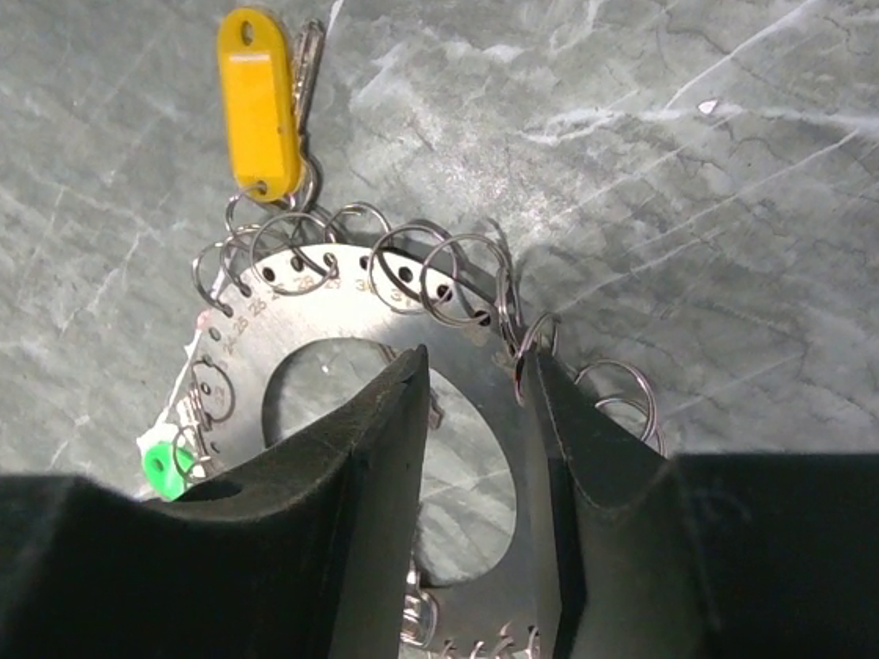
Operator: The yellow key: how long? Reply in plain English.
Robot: Estimated 1.9 inches.
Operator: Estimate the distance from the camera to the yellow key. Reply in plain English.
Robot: I'd say 6.7 inches.
